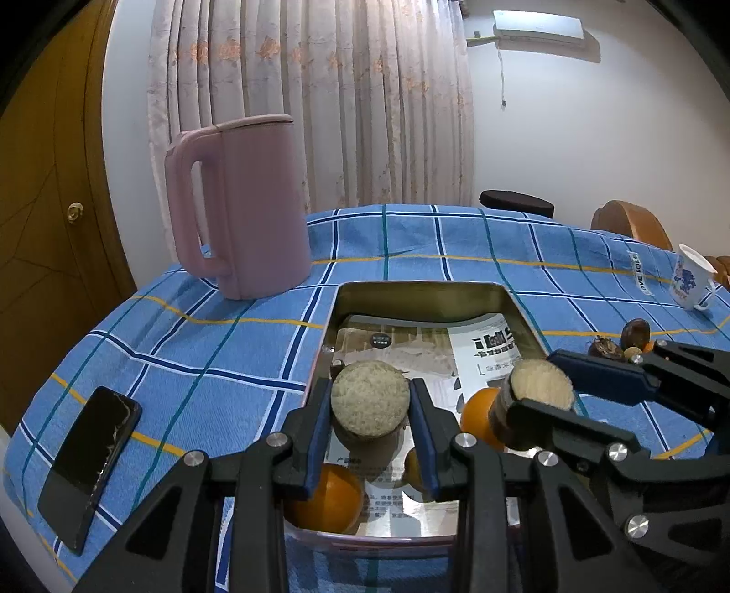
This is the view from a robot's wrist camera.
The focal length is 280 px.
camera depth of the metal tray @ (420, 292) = 25 cm
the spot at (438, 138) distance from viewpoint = 172 cm
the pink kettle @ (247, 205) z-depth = 27 cm
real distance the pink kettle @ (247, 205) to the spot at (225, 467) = 28 cm
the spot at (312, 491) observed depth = 7 cm
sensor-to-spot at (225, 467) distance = 7 cm
